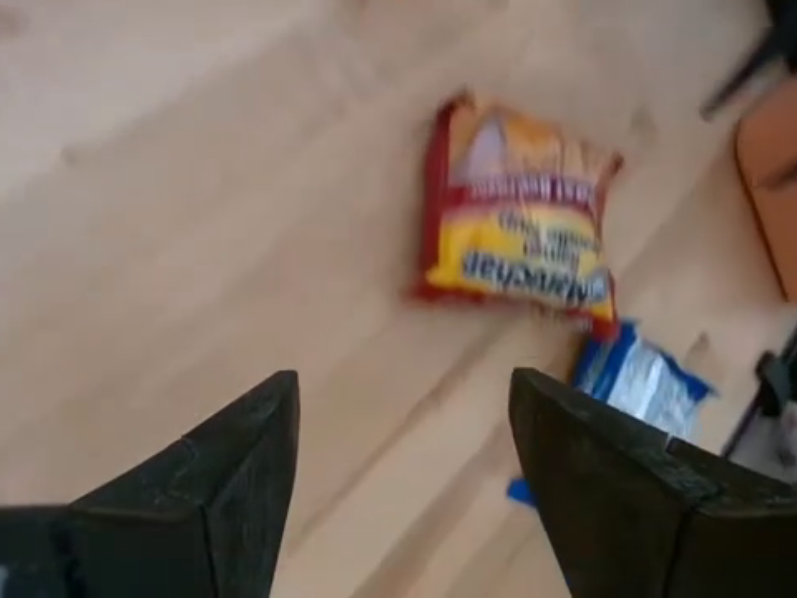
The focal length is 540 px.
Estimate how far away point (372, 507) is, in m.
0.27
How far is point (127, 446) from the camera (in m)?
0.22
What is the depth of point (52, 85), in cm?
20.3
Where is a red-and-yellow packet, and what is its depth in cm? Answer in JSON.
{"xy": [512, 225], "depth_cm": 26.2}
